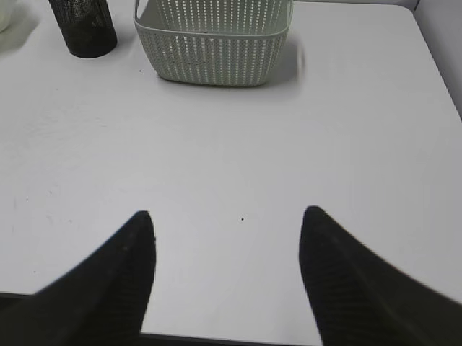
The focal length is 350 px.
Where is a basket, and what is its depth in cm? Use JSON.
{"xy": [212, 42], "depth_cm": 44.1}
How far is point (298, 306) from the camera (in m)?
0.319
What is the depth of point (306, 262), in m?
0.113
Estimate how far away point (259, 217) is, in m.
0.376
